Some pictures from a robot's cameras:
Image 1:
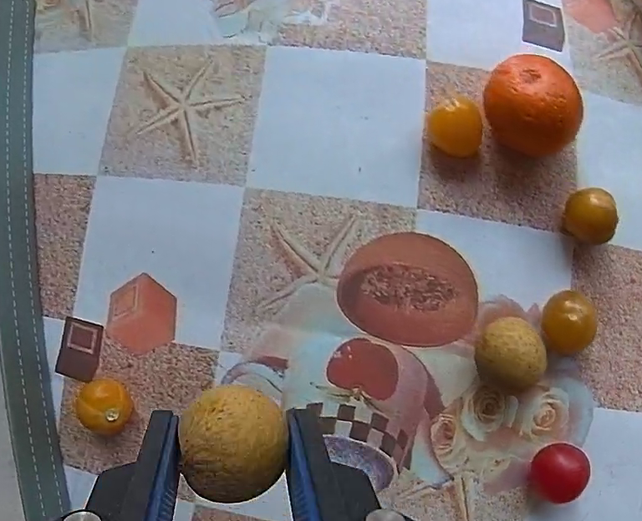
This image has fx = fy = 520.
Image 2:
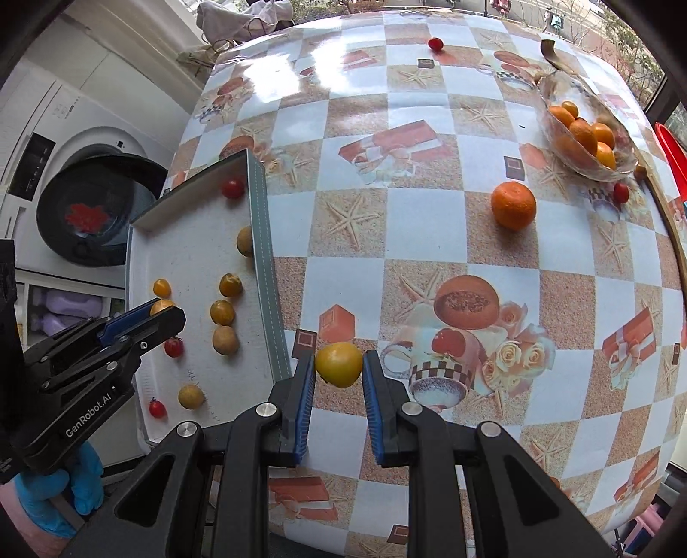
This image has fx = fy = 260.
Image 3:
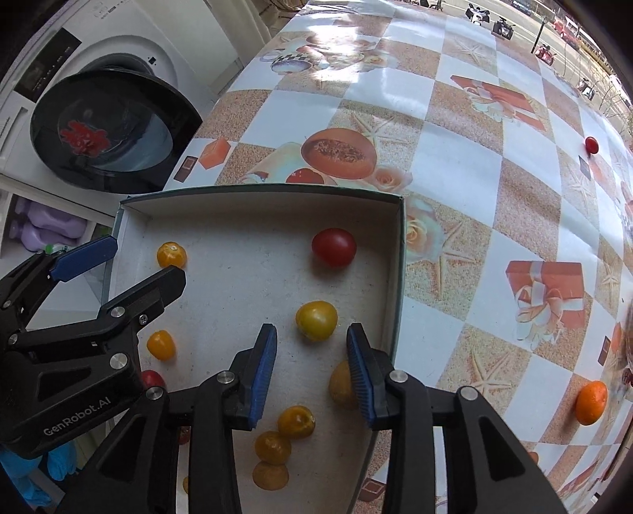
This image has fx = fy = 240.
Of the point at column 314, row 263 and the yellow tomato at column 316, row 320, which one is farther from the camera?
The point at column 314, row 263
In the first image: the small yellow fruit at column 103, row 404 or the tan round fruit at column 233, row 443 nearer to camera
The tan round fruit
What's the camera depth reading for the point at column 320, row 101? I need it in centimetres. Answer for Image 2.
Approximately 24.6 cm
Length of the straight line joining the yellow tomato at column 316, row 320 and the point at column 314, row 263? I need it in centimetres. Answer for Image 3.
Approximately 3.7 cm
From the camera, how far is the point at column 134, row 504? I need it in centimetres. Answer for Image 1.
Approximately 7.4 cm
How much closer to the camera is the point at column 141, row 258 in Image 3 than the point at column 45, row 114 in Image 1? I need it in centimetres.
3.2 cm
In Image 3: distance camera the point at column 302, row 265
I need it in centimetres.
Approximately 14.5 cm
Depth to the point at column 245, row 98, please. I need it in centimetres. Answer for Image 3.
Approximately 18.0 cm
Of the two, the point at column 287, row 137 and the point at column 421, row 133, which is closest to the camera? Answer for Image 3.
The point at column 421, row 133
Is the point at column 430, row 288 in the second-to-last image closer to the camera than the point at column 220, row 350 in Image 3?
No
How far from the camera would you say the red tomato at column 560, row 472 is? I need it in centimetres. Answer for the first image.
Approximately 16.0 cm
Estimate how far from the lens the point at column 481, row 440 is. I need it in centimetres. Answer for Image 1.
Approximately 18.0 cm
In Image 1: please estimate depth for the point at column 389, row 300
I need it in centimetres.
Approximately 18.9 cm
